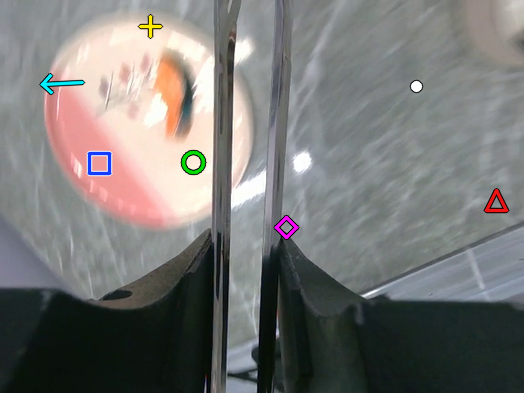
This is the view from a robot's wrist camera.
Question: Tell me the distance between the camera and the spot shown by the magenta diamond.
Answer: About 372 millimetres

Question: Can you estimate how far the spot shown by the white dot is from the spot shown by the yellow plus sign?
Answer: About 258 millimetres

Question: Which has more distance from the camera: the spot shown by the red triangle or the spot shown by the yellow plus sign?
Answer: The spot shown by the red triangle

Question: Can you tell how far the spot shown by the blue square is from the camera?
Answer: About 341 millimetres

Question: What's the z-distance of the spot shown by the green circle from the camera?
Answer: About 339 millimetres

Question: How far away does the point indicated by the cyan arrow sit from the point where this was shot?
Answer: About 321 millimetres

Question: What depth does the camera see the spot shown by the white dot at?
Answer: About 311 millimetres

